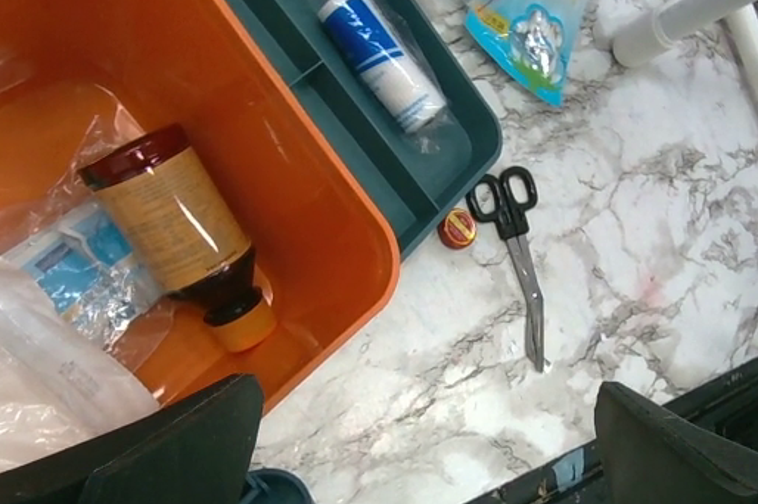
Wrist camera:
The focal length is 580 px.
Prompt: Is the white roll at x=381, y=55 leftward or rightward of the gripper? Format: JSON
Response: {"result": "left"}

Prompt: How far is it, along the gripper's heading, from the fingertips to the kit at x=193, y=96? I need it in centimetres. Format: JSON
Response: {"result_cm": 13.0}

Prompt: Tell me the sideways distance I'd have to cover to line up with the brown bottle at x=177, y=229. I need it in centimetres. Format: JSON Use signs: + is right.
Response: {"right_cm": -10.3}

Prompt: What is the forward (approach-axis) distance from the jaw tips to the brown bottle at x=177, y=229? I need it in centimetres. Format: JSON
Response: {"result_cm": 9.8}

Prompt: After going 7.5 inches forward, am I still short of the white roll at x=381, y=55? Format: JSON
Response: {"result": true}

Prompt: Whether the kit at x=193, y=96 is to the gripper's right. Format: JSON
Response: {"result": false}

